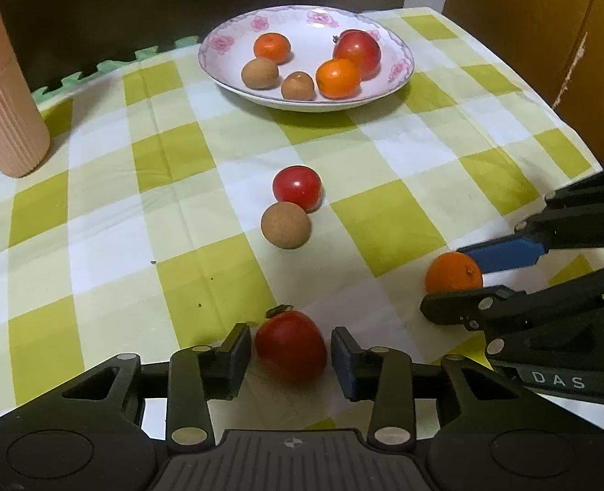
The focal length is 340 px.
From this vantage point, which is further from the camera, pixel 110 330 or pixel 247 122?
pixel 247 122

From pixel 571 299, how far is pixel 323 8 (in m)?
0.345

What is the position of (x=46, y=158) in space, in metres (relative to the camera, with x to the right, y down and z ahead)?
(-0.216, -0.076, 0.226)

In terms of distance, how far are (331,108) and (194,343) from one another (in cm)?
17.5

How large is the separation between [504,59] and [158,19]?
2.608 ft

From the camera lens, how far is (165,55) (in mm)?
301

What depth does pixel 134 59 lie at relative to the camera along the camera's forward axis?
1.030ft

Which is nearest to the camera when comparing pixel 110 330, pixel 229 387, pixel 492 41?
pixel 229 387

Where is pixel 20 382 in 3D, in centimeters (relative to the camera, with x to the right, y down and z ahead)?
(-16.1, 7.7, 13.6)

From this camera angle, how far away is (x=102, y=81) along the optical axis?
28.1 cm

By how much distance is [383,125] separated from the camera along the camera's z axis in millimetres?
255

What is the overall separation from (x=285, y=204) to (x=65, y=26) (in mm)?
323

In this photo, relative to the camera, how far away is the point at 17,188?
0.683ft

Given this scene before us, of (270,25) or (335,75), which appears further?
(270,25)

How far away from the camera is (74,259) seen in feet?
0.596

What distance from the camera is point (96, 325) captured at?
162 millimetres

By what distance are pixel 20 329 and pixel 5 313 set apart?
2.0cm

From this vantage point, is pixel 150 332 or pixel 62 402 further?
pixel 150 332

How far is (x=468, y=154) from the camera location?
0.246 metres

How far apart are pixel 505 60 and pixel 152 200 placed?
878 millimetres

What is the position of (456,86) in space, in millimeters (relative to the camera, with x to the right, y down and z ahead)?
(154, -159, 293)

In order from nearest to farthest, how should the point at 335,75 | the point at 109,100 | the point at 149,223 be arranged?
the point at 149,223, the point at 335,75, the point at 109,100

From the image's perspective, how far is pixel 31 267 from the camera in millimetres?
175
